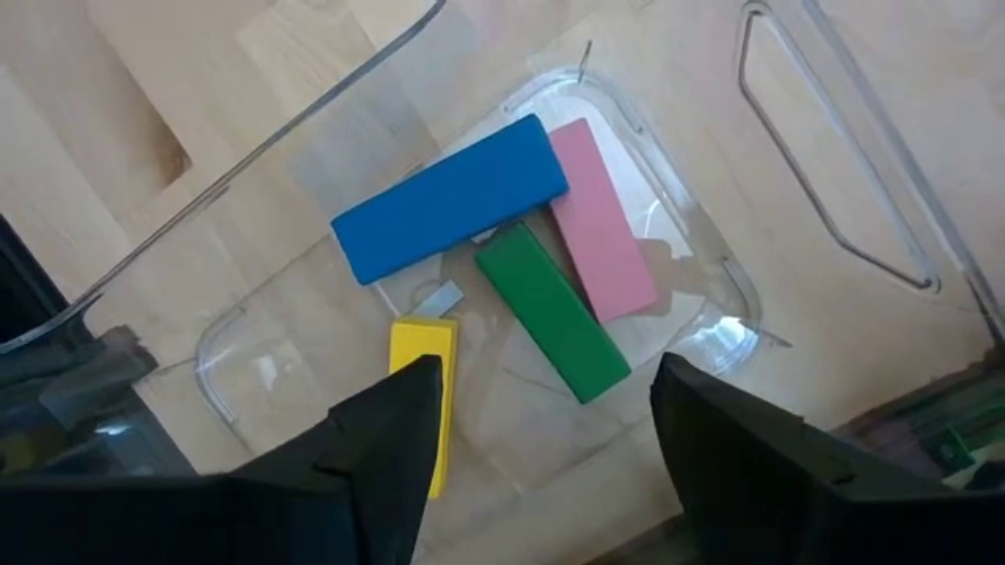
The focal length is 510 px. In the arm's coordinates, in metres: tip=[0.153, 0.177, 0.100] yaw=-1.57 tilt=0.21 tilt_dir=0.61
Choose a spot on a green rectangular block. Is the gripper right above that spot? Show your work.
Green rectangular block: at (518, 266)
Where the gripper would land: (561, 290)
Gap right in the picture: about -0.017 m
Gap up in the picture: about 0.009 m
Picture right, in the arm's axes = (cos(yaw), sin(yaw)) = (cos(-1.57), sin(-1.57)) = (0.001, -1.000)
Picture up, in the arm's axes = (-sin(yaw), cos(yaw)) = (1.000, 0.001)
Move = gap right * picture right + gap up * picture up = -0.017 * (0.001, -1.000) + 0.009 * (1.000, 0.001) = (0.009, 0.017) m
Target = tip + move = (0.153, 0.177) + (0.009, 0.017) = (0.162, 0.194) m
Distance to move = sqrt(0.009^2 + 0.017^2) = 0.019 m
Lined up (within 0.02 m)? 0.019 < 0.02, so yes
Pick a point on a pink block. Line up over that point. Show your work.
Pink block: at (613, 269)
Where the gripper would land: (561, 290)
Gap right in the picture: about 0.020 m
Gap up in the picture: about 0.008 m
Picture right, in the arm's axes = (cos(yaw), sin(yaw)) = (cos(-1.57), sin(-1.57)) = (0.001, -1.000)
Picture up, in the arm's axes = (-sin(yaw), cos(yaw)) = (1.000, 0.001)
Move = gap right * picture right + gap up * picture up = 0.020 * (0.001, -1.000) + 0.008 * (1.000, 0.001) = (0.008, -0.020) m
Target = tip + move = (0.153, 0.177) + (0.008, -0.020) = (0.161, 0.157) m
Distance to move = sqrt(0.008^2 + (-0.020)^2) = 0.022 m
Lined up to begin with (within 0.02 m)? 0.022 >= 0.02, so no
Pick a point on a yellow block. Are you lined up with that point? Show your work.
Yellow block: at (424, 336)
Where the gripper would land: (561, 290)
Gap right in the picture: about -0.054 m
Gap up in the picture: about -0.019 m
Picture right, in the arm's axes = (cos(yaw), sin(yaw)) = (cos(-1.57), sin(-1.57)) = (0.001, -1.000)
Picture up, in the arm's axes = (-sin(yaw), cos(yaw)) = (1.000, 0.001)
Move = gap right * picture right + gap up * picture up = -0.054 * (0.001, -1.000) + (-0.019) * (1.000, 0.001) = (-0.019, 0.054) m
Target = tip + move = (0.153, 0.177) + (-0.019, 0.054) = (0.134, 0.231) m
Distance to move = sqrt((-0.019)^2 + 0.054^2) = 0.057 m
Lined up (within 0.02 m)? 0.057 >= 0.02, so no
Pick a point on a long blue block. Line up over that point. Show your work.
Long blue block: at (497, 179)
Where the gripper would land: (561, 290)
Gap right in the picture: about -0.024 m
Gap up in the picture: about 0.042 m
Picture right, in the arm's axes = (cos(yaw), sin(yaw)) = (cos(-1.57), sin(-1.57)) = (0.001, -1.000)
Picture up, in the arm's axes = (-sin(yaw), cos(yaw)) = (1.000, 0.001)
Move = gap right * picture right + gap up * picture up = -0.024 * (0.001, -1.000) + 0.042 * (1.000, 0.001) = (0.042, 0.024) m
Target = tip + move = (0.153, 0.177) + (0.042, 0.024) = (0.195, 0.201) m
Distance to move = sqrt(0.042^2 + 0.024^2) = 0.048 m
Lined up to begin with (within 0.02 m)? 0.048 >= 0.02, so no
